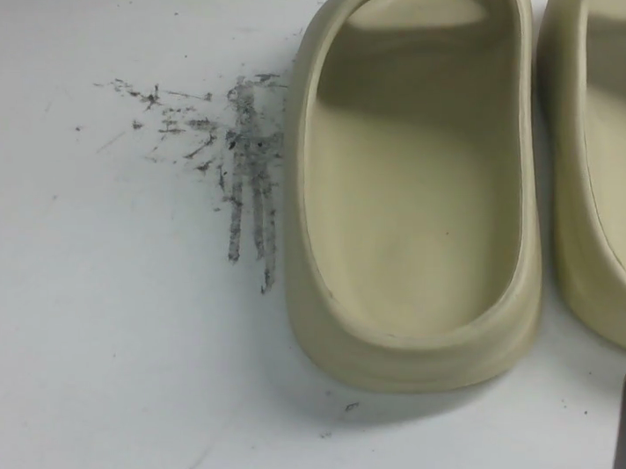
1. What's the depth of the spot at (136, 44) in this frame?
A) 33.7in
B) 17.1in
B
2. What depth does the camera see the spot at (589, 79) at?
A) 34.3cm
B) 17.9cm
A
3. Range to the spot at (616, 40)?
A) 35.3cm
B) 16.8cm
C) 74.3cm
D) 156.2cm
A
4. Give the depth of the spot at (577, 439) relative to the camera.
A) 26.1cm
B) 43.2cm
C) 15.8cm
A
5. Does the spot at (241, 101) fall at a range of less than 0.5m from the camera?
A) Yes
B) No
A
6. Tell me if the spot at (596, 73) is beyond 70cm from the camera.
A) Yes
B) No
B
